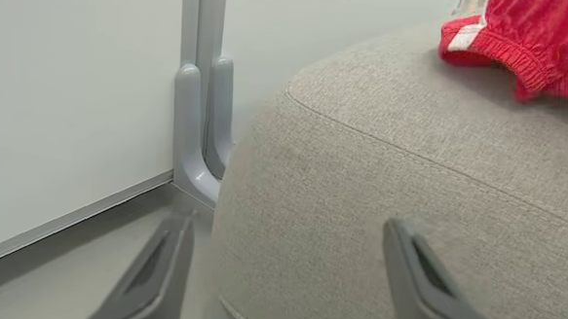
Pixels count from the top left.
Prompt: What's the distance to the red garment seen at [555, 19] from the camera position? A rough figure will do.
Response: It's roughly 14 in from the lens.

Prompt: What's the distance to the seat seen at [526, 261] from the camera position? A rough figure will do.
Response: It's roughly 11 in from the lens.

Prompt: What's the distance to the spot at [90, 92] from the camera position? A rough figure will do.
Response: It's roughly 21 in from the lens.

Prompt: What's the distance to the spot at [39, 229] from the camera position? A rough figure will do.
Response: It's roughly 22 in from the lens.

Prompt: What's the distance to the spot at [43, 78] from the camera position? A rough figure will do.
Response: It's roughly 19 in from the lens.

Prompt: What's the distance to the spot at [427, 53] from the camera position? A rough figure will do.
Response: It's roughly 17 in from the lens.

